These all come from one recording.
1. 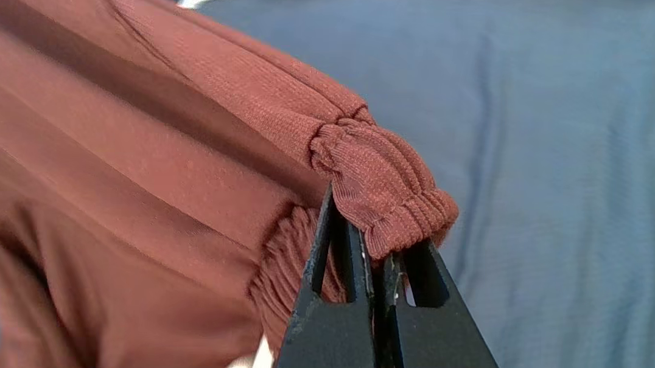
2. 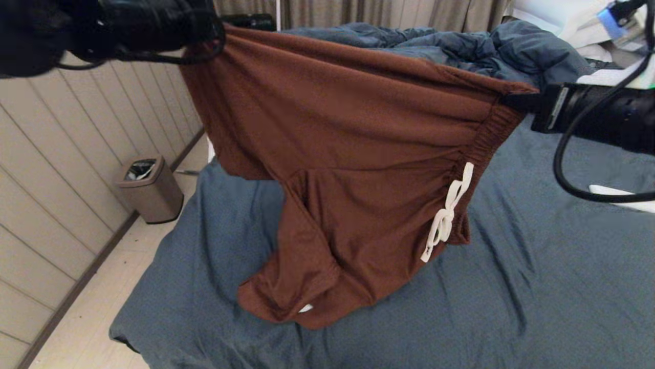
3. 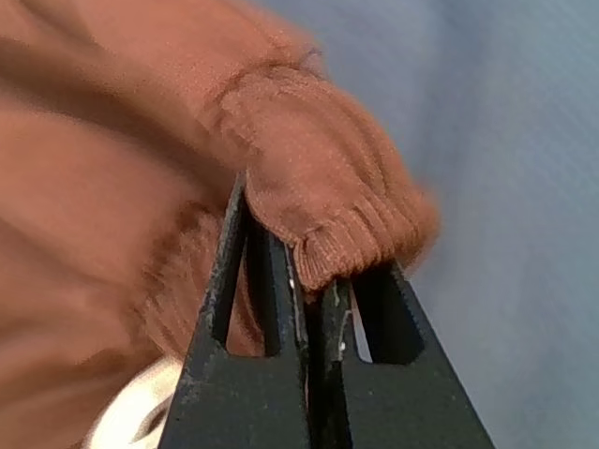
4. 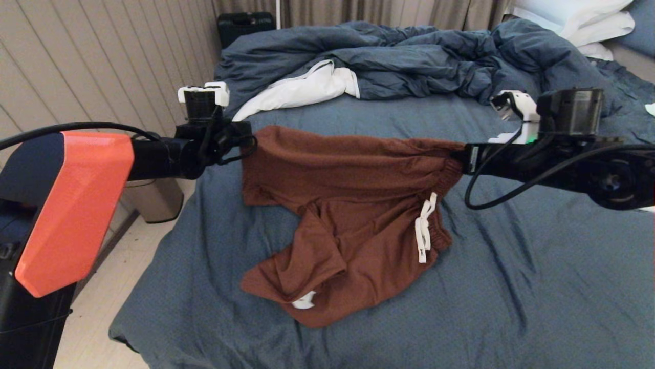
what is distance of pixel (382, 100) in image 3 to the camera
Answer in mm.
295 millimeters
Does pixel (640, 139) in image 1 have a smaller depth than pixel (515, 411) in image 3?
no
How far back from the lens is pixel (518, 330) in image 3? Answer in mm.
253 millimeters
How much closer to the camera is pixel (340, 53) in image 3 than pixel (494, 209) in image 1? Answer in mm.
116 millimeters
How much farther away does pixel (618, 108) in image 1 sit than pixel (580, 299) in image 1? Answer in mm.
89 millimeters
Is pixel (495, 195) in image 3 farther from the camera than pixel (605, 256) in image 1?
no
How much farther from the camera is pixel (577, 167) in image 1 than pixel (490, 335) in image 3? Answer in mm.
165 millimeters
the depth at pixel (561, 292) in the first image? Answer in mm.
358 millimeters
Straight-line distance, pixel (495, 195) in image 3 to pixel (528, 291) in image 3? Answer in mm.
44 millimeters
